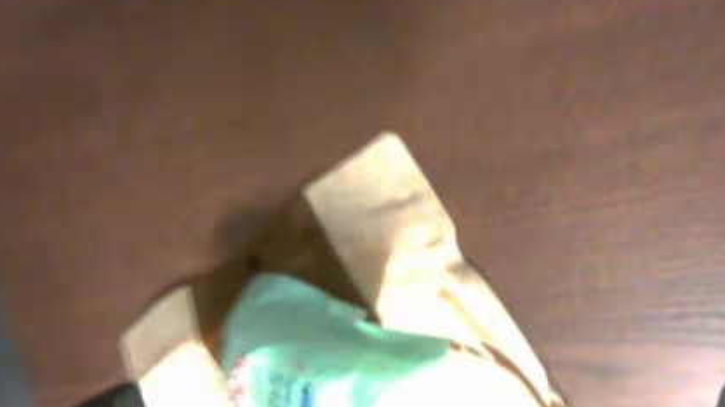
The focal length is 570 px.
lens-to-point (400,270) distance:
21 cm.
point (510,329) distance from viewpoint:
21 cm.
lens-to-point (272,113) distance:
24 cm.
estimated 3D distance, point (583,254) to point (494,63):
8 cm.
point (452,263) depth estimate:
22 cm.
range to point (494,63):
21 cm.
